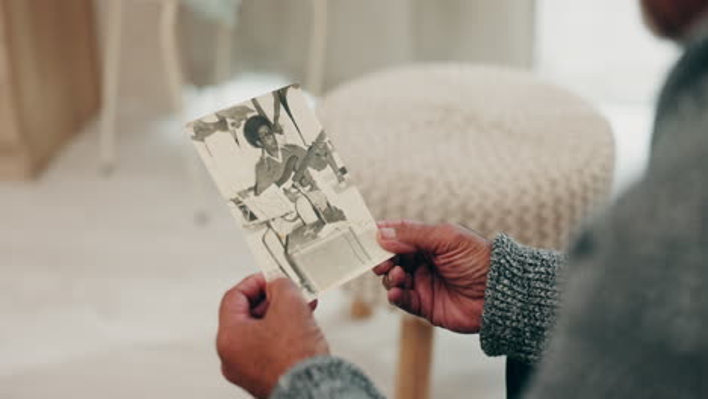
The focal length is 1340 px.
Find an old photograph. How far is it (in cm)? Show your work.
Location: (289, 191)
Edge pixels: (232, 108), (350, 278)
Apparent span = √((350 − 232)² + (278 − 108)²) = 207 px
True span ≈ 17.3 cm
Distance from the camera = focal length × true span / apparent span = 1340 × 17.3 / 207 = 112.0 cm
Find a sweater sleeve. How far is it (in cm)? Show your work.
Location: (519, 300)
Edge pixels: (513, 357), (527, 247)
Apparent span = √((527 − 513)² + (357 − 247)²) = 111 px
True span ≈ 9.2 cm
Distance from the camera = focal length × true span / apparent span = 1340 × 9.2 / 111 = 111.1 cm
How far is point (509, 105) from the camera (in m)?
1.561
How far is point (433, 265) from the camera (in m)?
1.178
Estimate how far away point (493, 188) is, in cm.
138.1
